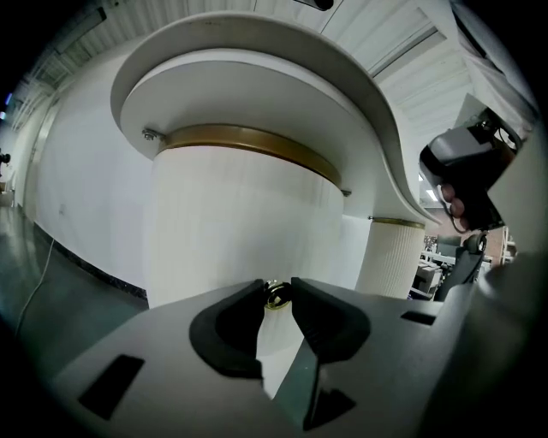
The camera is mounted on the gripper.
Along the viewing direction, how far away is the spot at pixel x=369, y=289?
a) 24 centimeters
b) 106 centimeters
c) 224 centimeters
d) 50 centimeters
d
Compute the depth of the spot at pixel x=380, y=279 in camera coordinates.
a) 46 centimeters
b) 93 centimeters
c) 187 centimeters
a
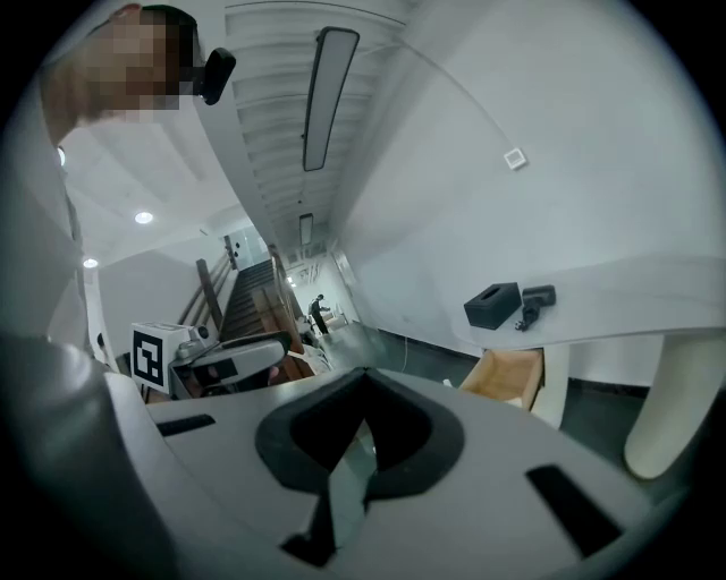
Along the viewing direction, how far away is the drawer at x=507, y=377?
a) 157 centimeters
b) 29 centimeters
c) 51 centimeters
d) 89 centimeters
c
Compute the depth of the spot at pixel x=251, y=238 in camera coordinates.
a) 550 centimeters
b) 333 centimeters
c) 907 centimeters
a
